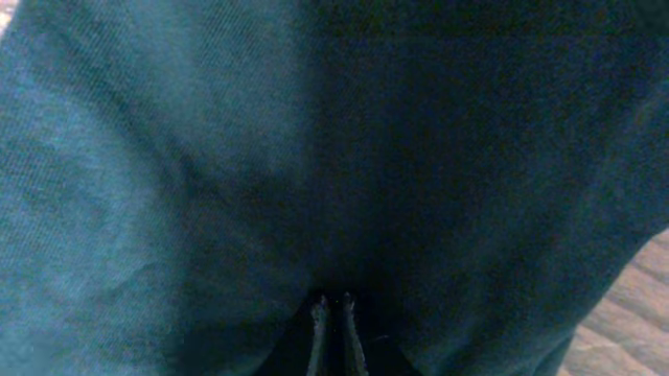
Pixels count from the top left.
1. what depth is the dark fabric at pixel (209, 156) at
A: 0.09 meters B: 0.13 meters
A
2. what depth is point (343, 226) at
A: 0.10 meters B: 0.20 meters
A
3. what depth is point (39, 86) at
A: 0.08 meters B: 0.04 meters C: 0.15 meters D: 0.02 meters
A
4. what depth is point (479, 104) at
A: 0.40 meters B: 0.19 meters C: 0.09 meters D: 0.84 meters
C
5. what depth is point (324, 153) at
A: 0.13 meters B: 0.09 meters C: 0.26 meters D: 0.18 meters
B
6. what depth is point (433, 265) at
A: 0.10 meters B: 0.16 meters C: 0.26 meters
A
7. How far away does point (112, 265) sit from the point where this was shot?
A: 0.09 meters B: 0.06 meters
A
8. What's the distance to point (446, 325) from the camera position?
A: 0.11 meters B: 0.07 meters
A
